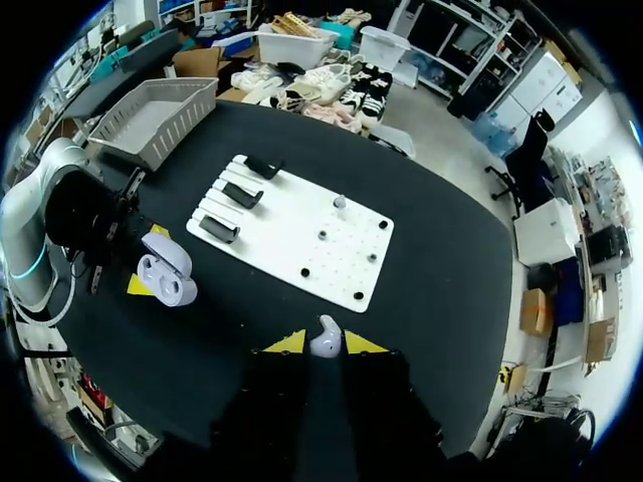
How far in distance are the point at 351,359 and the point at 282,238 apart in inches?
9.29

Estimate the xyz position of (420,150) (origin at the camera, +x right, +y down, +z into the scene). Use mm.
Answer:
(806, -873, 1534)

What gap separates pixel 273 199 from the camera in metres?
0.311

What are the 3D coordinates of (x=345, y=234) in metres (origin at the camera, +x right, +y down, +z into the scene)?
(0.028, -0.026, 0.315)

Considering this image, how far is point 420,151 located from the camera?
5.023 ft

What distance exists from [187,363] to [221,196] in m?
0.261

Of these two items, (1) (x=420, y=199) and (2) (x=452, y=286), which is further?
(1) (x=420, y=199)

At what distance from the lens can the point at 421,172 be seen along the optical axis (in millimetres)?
400

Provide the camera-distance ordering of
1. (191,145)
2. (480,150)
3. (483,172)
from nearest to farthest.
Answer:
(191,145) → (483,172) → (480,150)

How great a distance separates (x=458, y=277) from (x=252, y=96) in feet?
3.138

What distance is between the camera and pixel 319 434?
0.229 m

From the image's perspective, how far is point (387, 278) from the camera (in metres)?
0.315

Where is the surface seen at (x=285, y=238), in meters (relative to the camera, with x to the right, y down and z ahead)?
(-0.057, -0.019, 0.298)

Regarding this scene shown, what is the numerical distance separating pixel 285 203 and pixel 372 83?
930mm

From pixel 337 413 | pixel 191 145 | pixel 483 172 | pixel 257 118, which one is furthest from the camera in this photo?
pixel 483 172

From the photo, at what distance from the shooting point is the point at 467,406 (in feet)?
0.882

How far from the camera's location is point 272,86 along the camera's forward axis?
0.683 meters

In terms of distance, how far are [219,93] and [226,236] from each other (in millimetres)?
1470

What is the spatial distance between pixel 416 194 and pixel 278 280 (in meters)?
0.299

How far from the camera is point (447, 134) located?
1.743 m

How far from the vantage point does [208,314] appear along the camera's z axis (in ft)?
0.839

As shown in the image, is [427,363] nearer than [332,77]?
Yes
